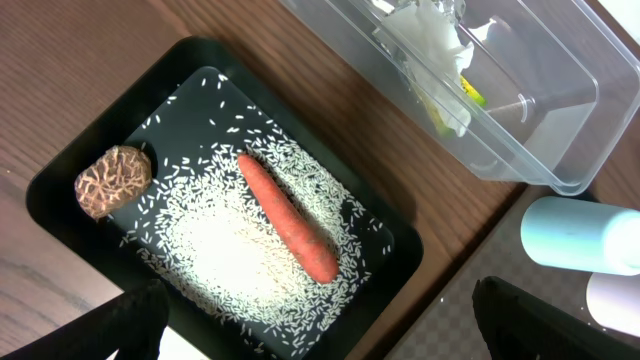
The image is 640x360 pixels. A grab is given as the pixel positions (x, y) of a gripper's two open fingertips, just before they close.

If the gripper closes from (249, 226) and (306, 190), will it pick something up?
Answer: Yes

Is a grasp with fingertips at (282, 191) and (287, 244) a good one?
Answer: No

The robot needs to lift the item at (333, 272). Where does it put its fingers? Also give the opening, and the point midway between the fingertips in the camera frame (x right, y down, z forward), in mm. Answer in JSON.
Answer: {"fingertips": [[262, 234], [305, 201]], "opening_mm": 48, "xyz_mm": [-34, 33, 296]}

